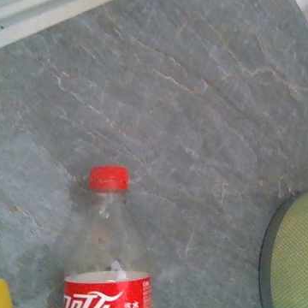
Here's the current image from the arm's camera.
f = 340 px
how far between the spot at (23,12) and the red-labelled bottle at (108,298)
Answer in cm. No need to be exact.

25 cm

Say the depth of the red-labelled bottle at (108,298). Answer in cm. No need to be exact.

21 cm

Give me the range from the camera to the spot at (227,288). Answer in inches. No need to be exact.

13 in

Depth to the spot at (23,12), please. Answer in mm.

301 mm

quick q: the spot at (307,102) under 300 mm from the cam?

no

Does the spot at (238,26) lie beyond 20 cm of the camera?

yes

